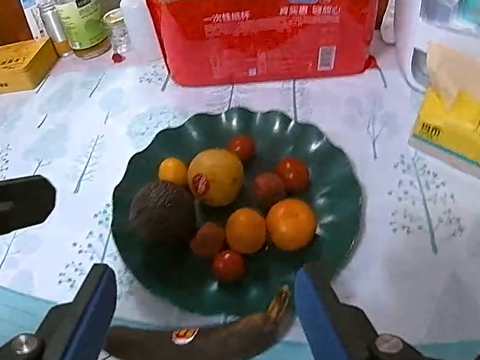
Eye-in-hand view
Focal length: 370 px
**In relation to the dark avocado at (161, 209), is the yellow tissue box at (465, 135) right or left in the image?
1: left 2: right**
2

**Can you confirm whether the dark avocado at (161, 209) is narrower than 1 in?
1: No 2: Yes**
1

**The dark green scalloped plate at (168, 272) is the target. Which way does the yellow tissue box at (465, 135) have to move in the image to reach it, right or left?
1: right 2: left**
2

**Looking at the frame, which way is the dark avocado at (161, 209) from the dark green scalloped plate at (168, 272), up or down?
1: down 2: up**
2

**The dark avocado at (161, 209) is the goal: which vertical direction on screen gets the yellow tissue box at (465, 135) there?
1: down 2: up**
1

